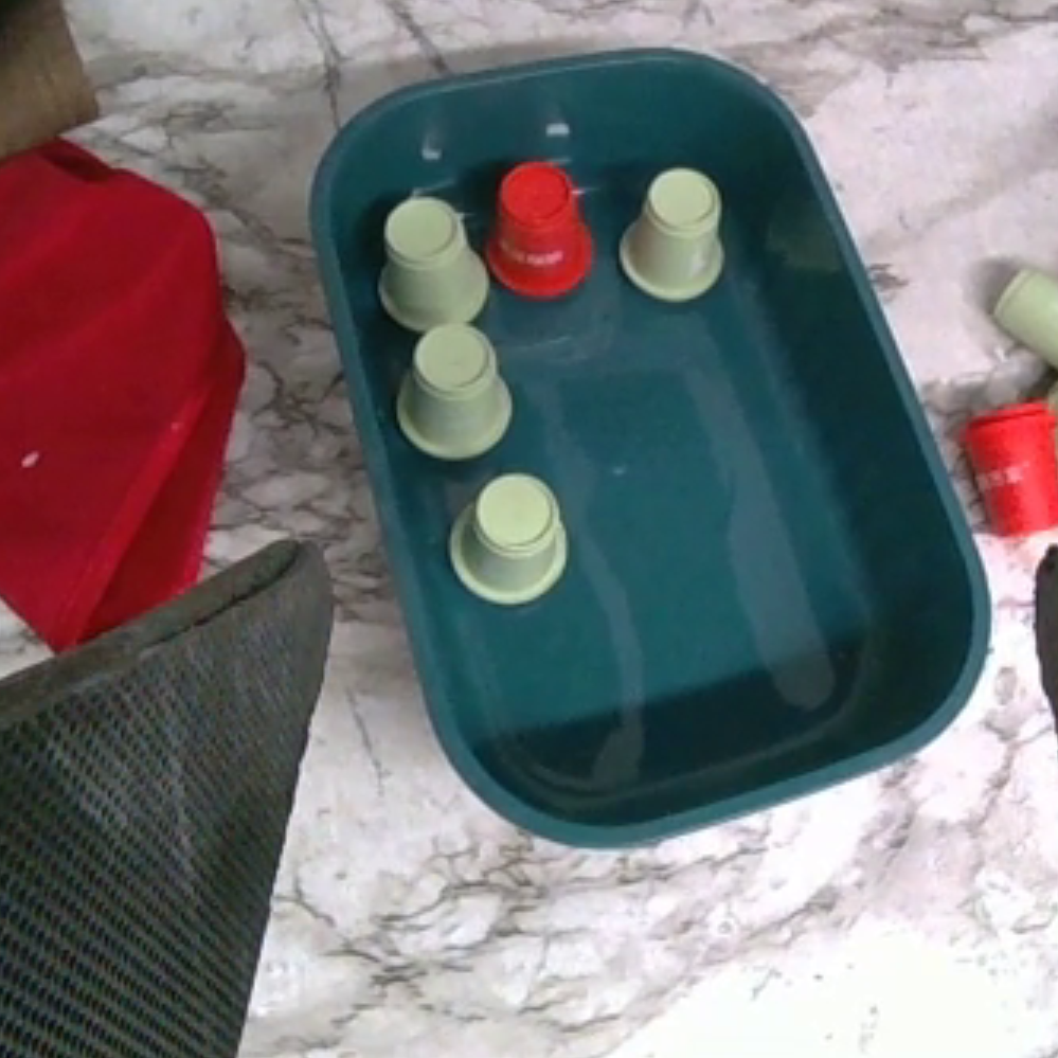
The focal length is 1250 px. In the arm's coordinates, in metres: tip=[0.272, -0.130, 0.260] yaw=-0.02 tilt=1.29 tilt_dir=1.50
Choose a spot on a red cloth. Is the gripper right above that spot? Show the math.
Red cloth: pixel (52, 446)
Where the gripper would land: (527, 800)
Gap right in the picture ~ -0.153 m
Gap up in the picture ~ 0.103 m
Picture right, in the arm's axes = (cos(yaw), sin(yaw)) = (cos(-0.02), sin(-0.02)) = (1.000, -0.020)
Picture up, in the arm's axes = (-sin(yaw), cos(yaw)) = (0.020, 1.000)
Move = gap right * picture right + gap up * picture up = -0.153 * (1.000, -0.020) + 0.103 * (0.020, 1.000) = (-0.151, 0.106) m
New position = tip + move = (0.272, -0.130) + (-0.151, 0.106) = (0.121, -0.024) m
Length of the move = sqrt((-0.151)**2 + 0.106**2) = 0.184 m
Lined up (within 0.02 m)? 0.184 >= 0.02, so no
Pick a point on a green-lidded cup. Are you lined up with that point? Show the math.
Green-lidded cup: pixel (1050, 312)
Where the gripper would land: (527, 800)
Gap right in the picture ~ 0.180 m
Gap up in the picture ~ 0.174 m
Picture right, in the arm's axes = (cos(yaw), sin(yaw)) = (cos(-0.02), sin(-0.02)) = (1.000, -0.020)
Picture up, in the arm's axes = (-sin(yaw), cos(yaw)) = (0.020, 1.000)
Move = gap right * picture right + gap up * picture up = 0.180 * (1.000, -0.020) + 0.174 * (0.020, 1.000) = (0.183, 0.170) m
New position = tip + move = (0.272, -0.130) + (0.183, 0.170) = (0.455, 0.040) m
Length of the move = sqrt(0.183**2 + 0.170**2) = 0.250 m
Lined up (within 0.02 m)? 0.250 >= 0.02, so no
